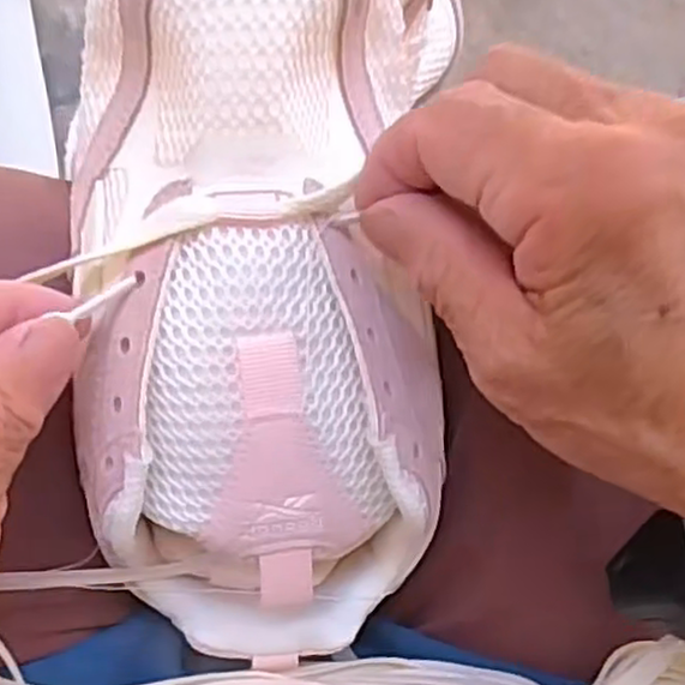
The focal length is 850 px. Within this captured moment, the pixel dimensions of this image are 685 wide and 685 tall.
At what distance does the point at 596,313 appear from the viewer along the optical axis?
0.588 ft

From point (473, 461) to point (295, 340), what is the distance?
8.2cm

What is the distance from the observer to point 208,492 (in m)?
0.224

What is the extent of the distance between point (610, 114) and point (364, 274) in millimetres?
72

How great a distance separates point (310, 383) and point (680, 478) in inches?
3.63

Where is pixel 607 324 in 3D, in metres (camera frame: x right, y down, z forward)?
(0.052, -0.001, 0.179)

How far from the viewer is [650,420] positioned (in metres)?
0.184

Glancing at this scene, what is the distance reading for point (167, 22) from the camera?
0.216m

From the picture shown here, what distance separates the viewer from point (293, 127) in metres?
0.225

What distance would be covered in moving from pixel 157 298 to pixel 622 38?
708mm

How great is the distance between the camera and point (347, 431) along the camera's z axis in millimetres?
234

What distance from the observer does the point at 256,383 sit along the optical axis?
221 millimetres

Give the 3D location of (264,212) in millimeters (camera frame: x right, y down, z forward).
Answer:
(-20, -29, 222)

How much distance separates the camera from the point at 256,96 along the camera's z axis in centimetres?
21.6

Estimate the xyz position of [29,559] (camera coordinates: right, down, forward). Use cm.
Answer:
(-9.5, 6.6, 24.2)

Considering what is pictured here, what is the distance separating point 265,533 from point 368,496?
32 mm

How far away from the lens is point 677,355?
0.180 m
